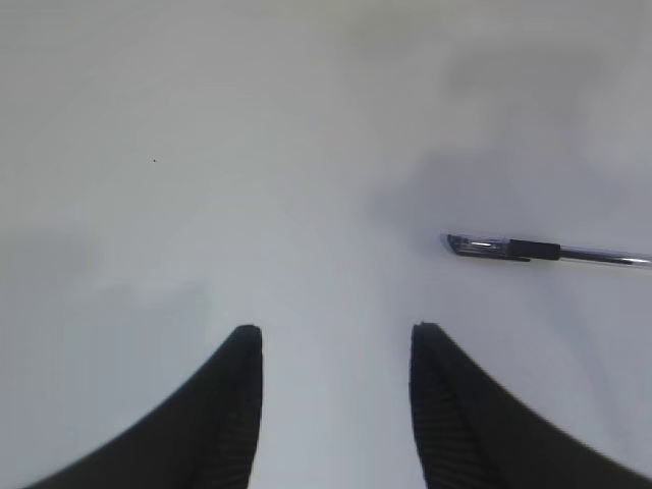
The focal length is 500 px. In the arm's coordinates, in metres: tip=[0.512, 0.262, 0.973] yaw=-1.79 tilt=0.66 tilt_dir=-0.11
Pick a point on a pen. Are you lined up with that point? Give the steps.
Pen: pixel (550, 251)
Spot straight below the gripper: (357, 371)
Offset right in the picture ≈ 0.121 m
Offset up in the picture ≈ 0.073 m
Picture right, in the arm's axes = (cos(yaw), sin(yaw)) = (cos(-1.79), sin(-1.79)) = (-0.217, -0.976)
Picture up, in the arm's axes = (-sin(yaw), cos(yaw)) = (0.976, -0.217)
Move = offset right * picture right + offset up * picture up = 0.121 * (-0.217, -0.976) + 0.073 * (0.976, -0.217) = (0.045, -0.134) m
Goal = tip + move = (0.512, 0.262) + (0.045, -0.134) = (0.557, 0.128) m
Distance to move = sqrt(0.045^2 + (-0.134)^2) = 0.141 m
Lined up (within 0.02 m)? 0.141 >= 0.02, so no
